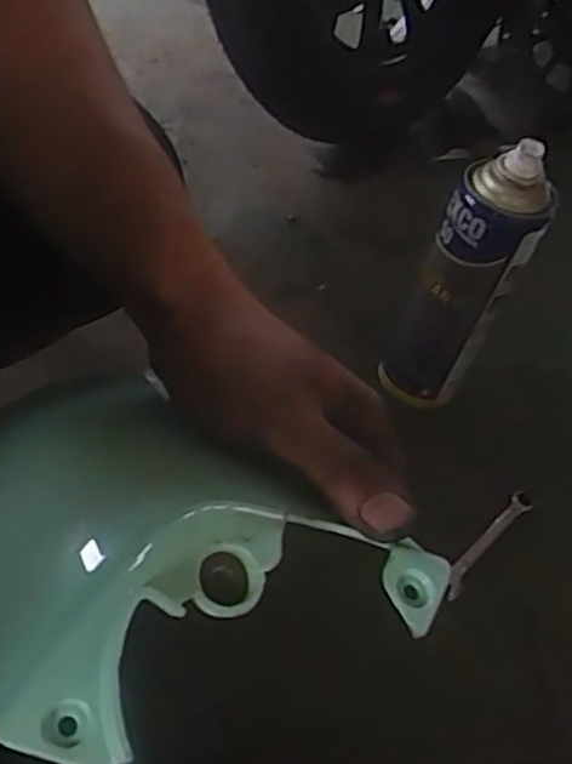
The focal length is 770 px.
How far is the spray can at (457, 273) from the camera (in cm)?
56.7
